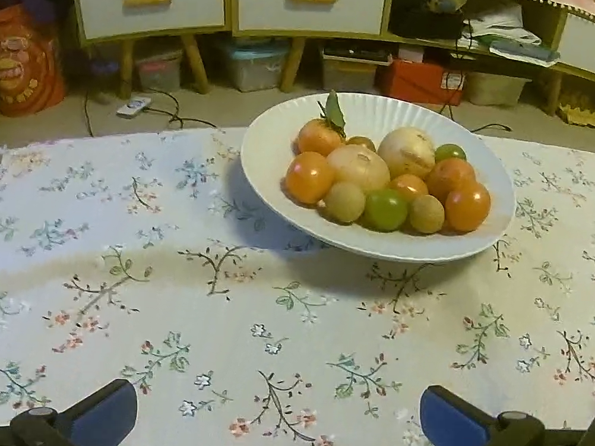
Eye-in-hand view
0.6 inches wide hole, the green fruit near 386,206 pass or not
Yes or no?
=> No.
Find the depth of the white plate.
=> The camera is 12.7 inches from the white plate.
